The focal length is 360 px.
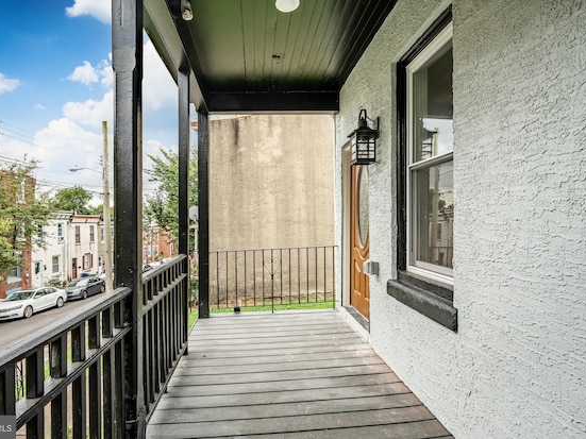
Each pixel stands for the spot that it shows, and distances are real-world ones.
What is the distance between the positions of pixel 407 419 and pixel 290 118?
618 cm

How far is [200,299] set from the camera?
418cm

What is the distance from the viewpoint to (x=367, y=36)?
307 centimetres

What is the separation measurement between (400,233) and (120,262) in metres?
1.84

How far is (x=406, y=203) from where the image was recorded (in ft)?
8.44

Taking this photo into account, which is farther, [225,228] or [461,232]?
[225,228]

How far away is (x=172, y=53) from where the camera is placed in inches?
112

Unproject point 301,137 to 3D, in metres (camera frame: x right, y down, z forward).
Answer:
(0.17, -1.67, 7.44)

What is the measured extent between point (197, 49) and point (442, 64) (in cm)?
209

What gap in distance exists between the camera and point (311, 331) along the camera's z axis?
144 inches

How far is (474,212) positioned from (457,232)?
0.17 meters

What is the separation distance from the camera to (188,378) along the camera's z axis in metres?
2.59

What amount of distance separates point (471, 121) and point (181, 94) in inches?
88.0

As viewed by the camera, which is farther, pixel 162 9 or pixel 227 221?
pixel 227 221

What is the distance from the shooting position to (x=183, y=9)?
7.19 feet

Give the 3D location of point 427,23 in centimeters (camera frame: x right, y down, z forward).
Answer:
(78, -114, 215)

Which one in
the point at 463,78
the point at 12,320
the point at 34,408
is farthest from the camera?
the point at 463,78

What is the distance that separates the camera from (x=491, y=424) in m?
1.57

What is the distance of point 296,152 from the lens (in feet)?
24.4

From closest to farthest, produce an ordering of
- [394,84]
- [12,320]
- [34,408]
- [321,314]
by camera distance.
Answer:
[34,408] → [12,320] → [394,84] → [321,314]

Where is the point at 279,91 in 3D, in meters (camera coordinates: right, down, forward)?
(-0.16, -1.50, 4.29)

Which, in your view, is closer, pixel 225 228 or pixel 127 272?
pixel 127 272

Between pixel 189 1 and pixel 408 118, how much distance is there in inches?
66.5
